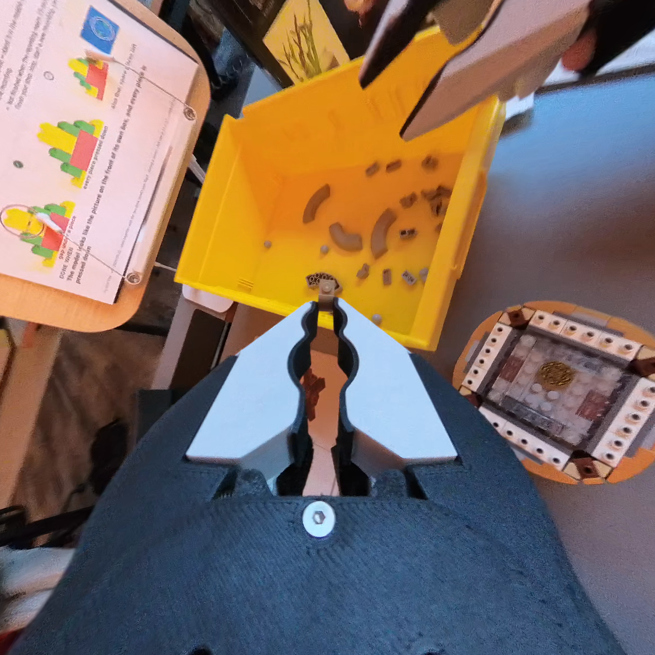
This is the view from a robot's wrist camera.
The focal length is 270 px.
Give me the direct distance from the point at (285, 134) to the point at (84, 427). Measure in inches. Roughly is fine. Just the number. 133
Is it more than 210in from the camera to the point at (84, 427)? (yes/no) no
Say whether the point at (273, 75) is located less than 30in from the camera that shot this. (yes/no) yes
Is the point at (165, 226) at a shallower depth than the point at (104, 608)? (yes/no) no
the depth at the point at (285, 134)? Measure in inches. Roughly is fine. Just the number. 13
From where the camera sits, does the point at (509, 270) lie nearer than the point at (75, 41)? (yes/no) yes
